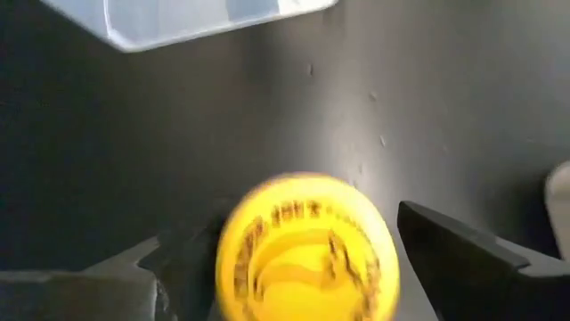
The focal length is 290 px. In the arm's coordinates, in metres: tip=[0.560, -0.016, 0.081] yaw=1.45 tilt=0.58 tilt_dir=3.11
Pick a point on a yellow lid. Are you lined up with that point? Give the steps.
Yellow lid: at (306, 250)
Spot straight below the gripper: (317, 212)
Offset right in the image ~ -0.004 m
Offset up in the image ~ -0.011 m
Image right, in the arm's axes = (cos(yaw), sin(yaw)) = (cos(1.45), sin(1.45)) = (0.121, 0.993)
Image up, in the arm's axes = (-sin(yaw), cos(yaw)) = (-0.993, 0.121)
Move = offset right * image right + offset up * image up = -0.004 * (0.121, 0.993) + (-0.011) * (-0.993, 0.121) = (0.010, -0.005) m
Goal = tip + move = (0.560, -0.016) + (0.010, -0.005) = (0.570, -0.021) m
Length of the move = sqrt(0.010**2 + (-0.005)**2) = 0.011 m
Lined up (within 0.02 m)? 0.011 < 0.02, so yes
